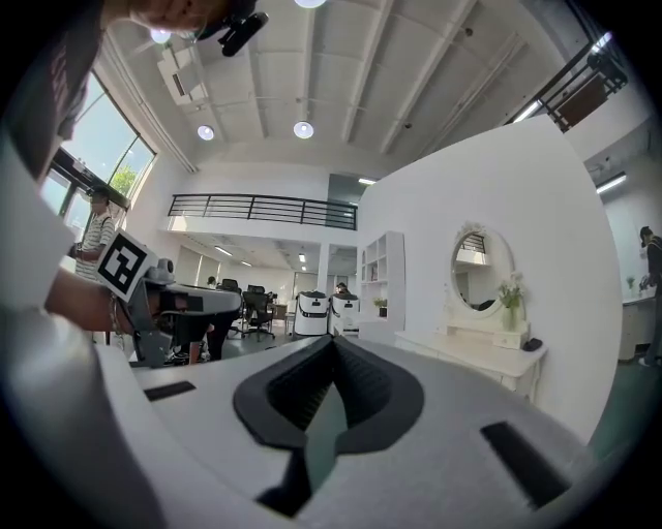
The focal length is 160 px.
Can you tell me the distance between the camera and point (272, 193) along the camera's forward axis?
411.3cm

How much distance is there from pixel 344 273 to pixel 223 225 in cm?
417.4

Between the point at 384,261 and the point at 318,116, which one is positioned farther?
the point at 318,116

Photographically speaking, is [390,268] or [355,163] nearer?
[390,268]

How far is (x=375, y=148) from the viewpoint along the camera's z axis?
4783mm

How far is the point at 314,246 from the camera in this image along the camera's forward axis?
423.3 centimetres

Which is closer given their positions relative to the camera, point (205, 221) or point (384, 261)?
point (384, 261)

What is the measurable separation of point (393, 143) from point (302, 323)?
5979 mm

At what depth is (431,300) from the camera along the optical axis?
1305 millimetres

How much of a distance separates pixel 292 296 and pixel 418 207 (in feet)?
17.30

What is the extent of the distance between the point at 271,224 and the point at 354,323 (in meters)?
3.32

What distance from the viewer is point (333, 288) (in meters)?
5.52

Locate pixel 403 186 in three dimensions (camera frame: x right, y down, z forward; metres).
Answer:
(1.017, -1.058, 2.009)

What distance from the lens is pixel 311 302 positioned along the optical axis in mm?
2855

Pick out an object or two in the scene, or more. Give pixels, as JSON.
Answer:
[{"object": "window", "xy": [97, 139]}]

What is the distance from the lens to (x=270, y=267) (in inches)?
238.41

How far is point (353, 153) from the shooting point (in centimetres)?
480.2

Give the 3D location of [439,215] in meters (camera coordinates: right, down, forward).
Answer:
(1.028, -0.431, 1.312)
